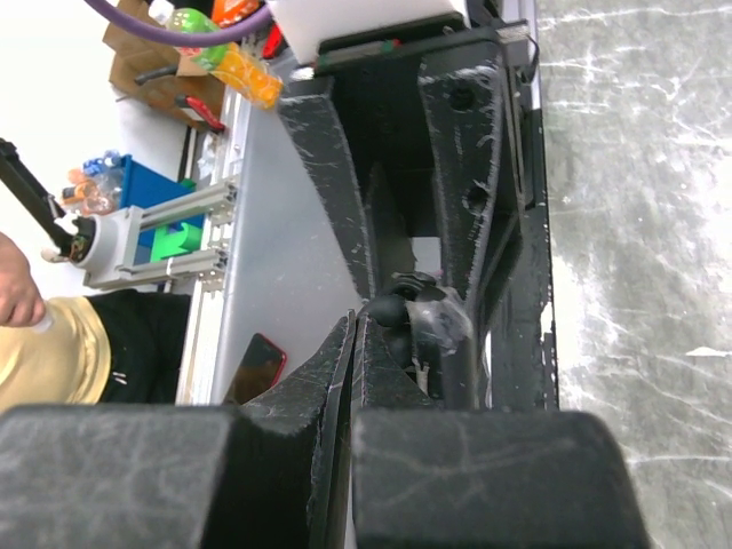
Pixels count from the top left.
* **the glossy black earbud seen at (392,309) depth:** 15.4cm
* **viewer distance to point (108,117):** 208.4cm
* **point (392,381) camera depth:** 9.2cm
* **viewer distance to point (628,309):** 40.2cm
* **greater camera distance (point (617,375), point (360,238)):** point (617,375)
